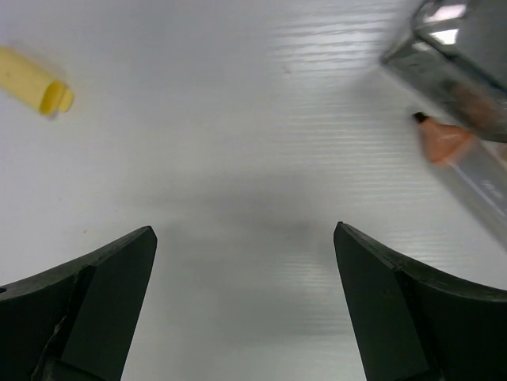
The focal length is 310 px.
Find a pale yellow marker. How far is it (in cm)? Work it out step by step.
Pixel: (24, 79)
Edge pixels: (20, 100), (40, 68)
Span in the image = √((40 − 20)² + (100 − 68)²) = 38 px
Real span ≈ 2.3 cm
Depth = focal length × real span / span in the image = 310 × 2.3 / 38 = 18.8 cm
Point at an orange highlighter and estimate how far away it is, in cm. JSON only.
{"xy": [467, 168], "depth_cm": 17.4}
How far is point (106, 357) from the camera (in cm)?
10.2
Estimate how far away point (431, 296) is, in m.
0.070
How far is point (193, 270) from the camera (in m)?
0.208
